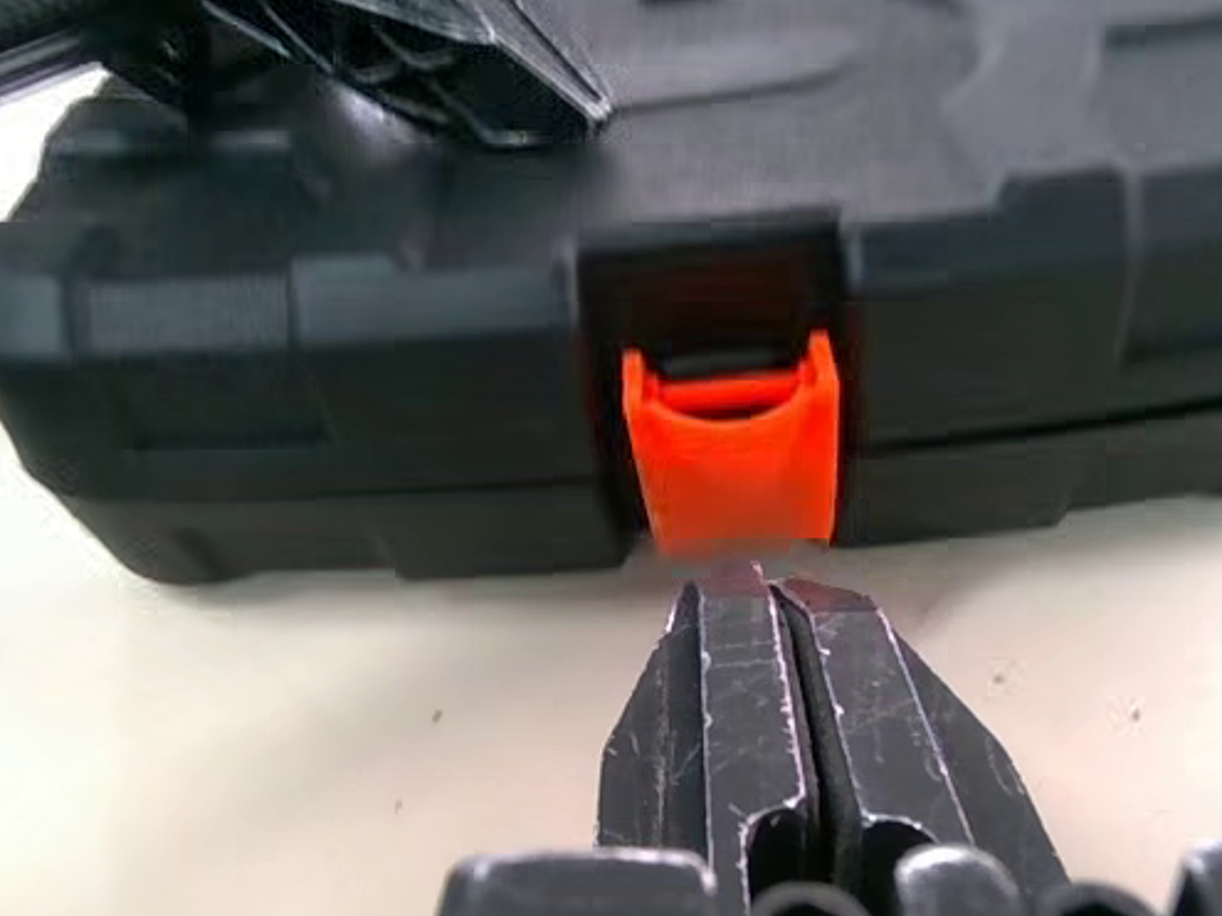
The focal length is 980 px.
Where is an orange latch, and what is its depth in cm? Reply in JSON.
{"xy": [736, 453], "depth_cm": 13.5}
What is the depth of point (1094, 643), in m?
0.15
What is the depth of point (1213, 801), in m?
0.14
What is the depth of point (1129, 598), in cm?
15.8
